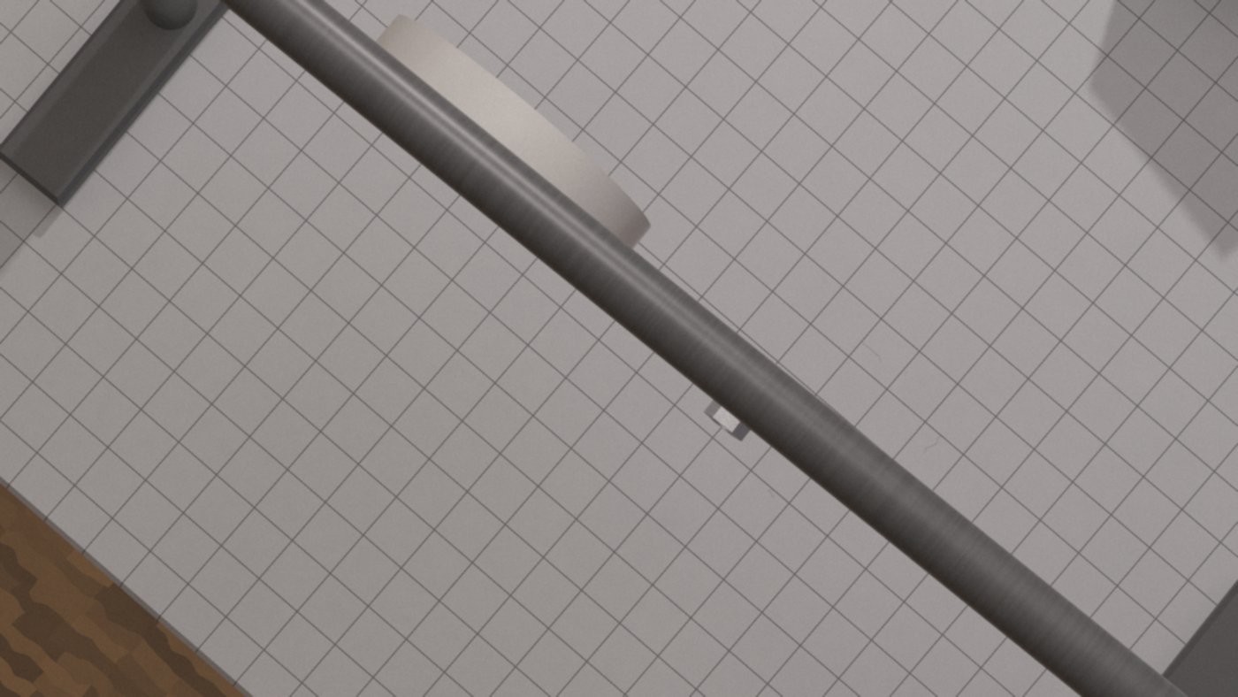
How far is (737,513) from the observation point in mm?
1489

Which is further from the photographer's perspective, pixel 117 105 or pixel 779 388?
pixel 117 105

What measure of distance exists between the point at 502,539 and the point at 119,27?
224mm

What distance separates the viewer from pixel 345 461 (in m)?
1.491

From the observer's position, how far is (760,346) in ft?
4.904

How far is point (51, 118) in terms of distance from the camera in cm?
149.0

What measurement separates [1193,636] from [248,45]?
391 millimetres

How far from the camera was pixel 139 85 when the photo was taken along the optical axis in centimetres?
149.1

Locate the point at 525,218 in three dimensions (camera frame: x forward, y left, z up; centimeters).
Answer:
(119.9, 2.6, 3.7)

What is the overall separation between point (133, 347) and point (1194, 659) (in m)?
0.386

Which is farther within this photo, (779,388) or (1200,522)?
(1200,522)

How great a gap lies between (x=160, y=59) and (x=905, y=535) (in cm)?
41.5

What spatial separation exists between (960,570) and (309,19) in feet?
0.789

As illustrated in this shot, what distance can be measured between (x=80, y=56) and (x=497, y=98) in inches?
12.38

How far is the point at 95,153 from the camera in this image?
58.63 inches

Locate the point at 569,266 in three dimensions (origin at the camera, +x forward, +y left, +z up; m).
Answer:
(1.199, 0.014, 0.023)

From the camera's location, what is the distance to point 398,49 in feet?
4.066

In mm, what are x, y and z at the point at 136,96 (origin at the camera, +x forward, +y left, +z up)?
(1491, 169, 88)

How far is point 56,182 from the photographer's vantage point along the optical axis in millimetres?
1488

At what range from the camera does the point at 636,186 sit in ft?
4.921
